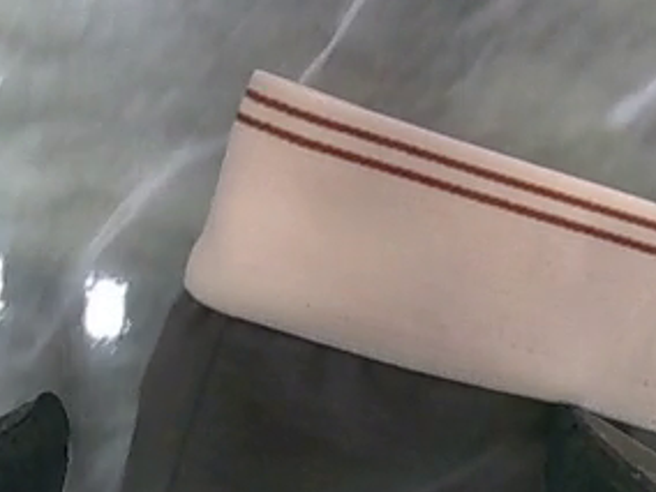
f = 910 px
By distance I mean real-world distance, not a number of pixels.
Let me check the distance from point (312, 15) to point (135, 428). Estimated: 7.4 centimetres.
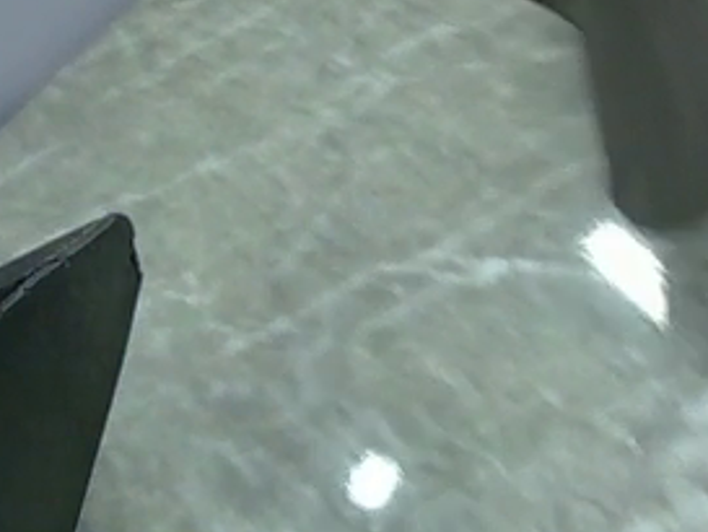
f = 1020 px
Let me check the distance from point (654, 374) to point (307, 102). Estimated: 29.0 centimetres.
